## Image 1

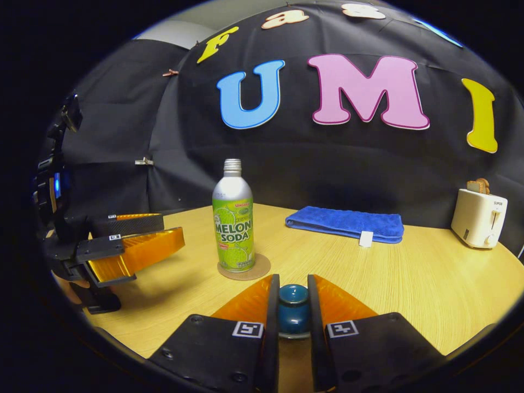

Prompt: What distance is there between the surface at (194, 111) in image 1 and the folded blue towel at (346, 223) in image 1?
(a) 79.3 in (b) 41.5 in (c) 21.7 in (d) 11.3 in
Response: b

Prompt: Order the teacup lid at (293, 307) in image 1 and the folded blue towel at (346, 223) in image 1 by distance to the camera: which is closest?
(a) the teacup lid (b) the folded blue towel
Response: a

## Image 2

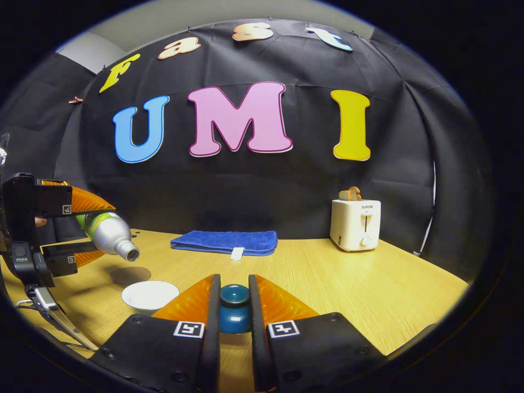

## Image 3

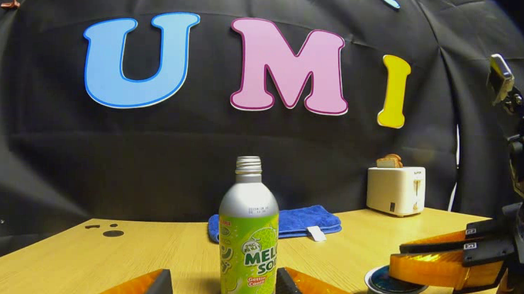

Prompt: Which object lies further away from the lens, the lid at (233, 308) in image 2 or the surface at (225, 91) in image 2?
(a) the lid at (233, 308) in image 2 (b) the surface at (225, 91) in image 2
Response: b

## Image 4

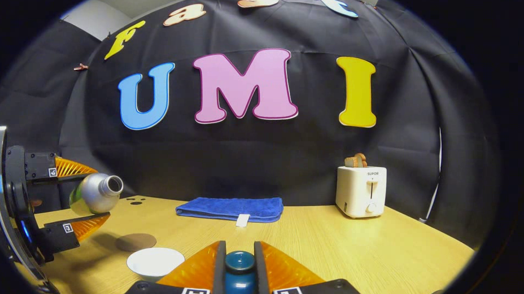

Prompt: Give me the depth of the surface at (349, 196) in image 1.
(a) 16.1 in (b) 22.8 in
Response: b

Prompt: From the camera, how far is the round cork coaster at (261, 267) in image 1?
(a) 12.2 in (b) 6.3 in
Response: a

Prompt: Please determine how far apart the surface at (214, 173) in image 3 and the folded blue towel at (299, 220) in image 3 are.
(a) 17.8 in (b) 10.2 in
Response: b

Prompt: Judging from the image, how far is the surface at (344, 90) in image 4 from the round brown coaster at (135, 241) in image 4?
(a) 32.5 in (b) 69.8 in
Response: a

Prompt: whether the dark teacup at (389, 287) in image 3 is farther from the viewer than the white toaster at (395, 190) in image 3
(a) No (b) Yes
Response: a

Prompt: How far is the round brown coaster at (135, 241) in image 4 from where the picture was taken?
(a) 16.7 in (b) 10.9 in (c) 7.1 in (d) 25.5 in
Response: b

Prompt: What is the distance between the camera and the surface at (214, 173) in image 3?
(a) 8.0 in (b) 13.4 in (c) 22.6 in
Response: c

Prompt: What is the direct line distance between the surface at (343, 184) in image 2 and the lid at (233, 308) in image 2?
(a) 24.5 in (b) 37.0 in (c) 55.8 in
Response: a

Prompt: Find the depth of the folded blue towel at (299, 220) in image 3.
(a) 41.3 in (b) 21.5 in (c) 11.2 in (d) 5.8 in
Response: b

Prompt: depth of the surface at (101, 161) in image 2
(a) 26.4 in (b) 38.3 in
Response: a

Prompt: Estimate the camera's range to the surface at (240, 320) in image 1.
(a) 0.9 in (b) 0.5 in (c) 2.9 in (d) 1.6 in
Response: c

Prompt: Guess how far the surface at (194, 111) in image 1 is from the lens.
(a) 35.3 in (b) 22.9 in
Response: a

